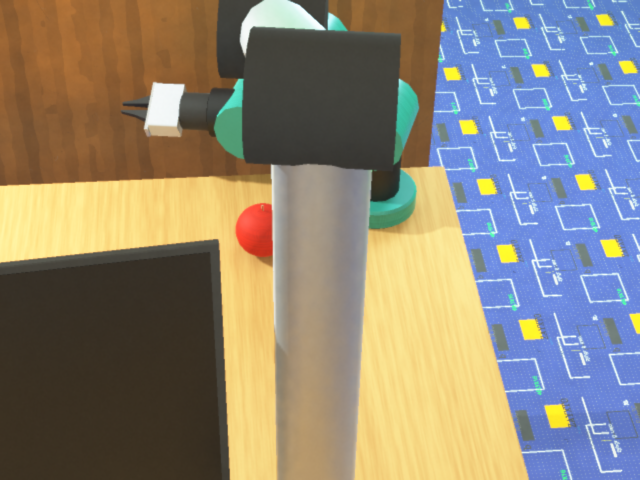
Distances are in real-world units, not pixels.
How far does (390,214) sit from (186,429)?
729 mm

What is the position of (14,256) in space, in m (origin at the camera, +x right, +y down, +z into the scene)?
(-0.462, 0.025, 1.936)

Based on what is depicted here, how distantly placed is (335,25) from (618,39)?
2.35 m

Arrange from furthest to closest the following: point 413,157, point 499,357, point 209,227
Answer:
1. point 499,357
2. point 413,157
3. point 209,227

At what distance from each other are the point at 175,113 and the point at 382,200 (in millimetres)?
356

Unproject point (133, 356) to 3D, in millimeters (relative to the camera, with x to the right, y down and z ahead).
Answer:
(-182, 114, 1252)

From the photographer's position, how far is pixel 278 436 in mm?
1219

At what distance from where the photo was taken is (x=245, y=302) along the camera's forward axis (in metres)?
1.87

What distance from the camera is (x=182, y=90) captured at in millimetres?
2044

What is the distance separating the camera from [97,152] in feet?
7.36

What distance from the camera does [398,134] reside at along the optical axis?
1876mm

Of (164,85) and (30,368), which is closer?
(30,368)

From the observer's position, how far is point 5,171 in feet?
7.38

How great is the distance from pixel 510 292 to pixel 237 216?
1.29 metres

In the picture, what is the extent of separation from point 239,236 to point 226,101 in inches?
9.13

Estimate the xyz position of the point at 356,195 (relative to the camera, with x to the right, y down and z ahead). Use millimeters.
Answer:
(28, -34, 988)

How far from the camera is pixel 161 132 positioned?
2.04m

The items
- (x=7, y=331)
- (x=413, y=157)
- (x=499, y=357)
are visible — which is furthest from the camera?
(x=499, y=357)

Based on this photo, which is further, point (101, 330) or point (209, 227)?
point (209, 227)

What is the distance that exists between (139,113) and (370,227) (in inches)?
16.30

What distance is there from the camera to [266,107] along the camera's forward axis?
910 mm

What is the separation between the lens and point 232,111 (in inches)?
77.62
